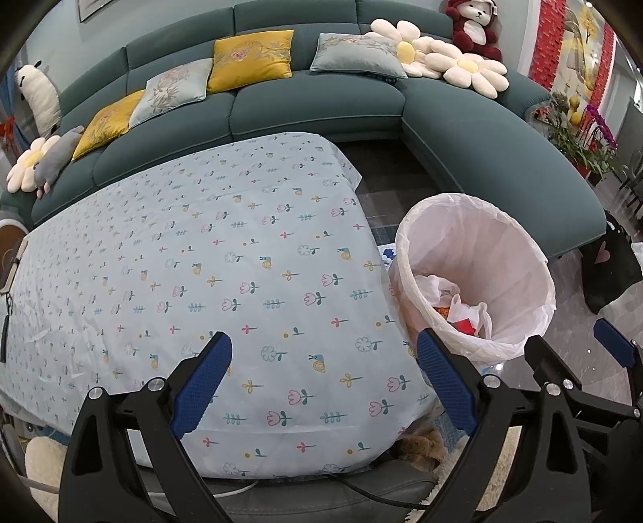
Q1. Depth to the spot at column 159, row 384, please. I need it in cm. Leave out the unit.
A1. 6.6

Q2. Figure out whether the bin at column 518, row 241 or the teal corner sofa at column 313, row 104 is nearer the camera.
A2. bin

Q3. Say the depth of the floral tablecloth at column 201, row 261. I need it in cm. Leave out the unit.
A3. 30.4

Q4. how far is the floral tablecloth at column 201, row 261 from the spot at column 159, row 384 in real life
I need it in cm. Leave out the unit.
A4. 26.4

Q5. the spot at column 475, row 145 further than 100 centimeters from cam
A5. no

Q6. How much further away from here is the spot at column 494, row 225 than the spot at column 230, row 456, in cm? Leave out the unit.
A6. 15.6

